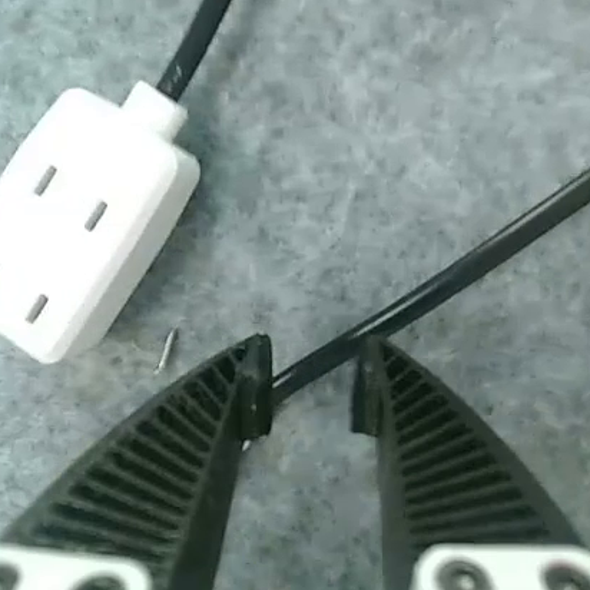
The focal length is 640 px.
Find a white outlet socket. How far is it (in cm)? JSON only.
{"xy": [70, 241], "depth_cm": 12.3}
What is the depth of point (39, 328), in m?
0.124
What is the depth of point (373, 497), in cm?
13.5
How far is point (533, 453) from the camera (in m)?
0.130
